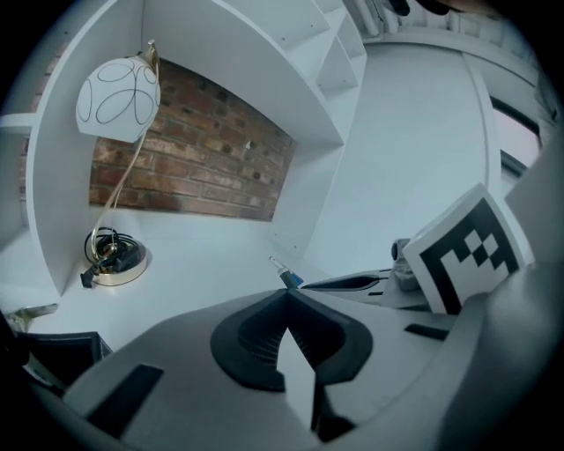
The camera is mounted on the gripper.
**Question:** Distance from camera: which is greater, the spot at pixel (263, 299) or the spot at pixel (241, 181)?
**Answer:** the spot at pixel (241, 181)

**Question:** In three-dimensional space, how far apart are the spot at pixel (274, 114) and the spot at pixel (263, 299)?
**Answer:** approx. 549 millimeters

**Question:** Depth reading at the spot at pixel (385, 144)?
**Answer:** approx. 374 millimeters

**Question:** What's farther from the viewpoint: the spot at pixel (274, 114) or the spot at pixel (320, 101)?
**Answer:** the spot at pixel (274, 114)

**Question:** For this image, determine the depth of the spot at pixel (332, 150).
**Answer:** approx. 483 millimeters

**Question:** How far away from the viewer does the spot at pixel (196, 151) sit?
**Answer:** approx. 369 millimeters

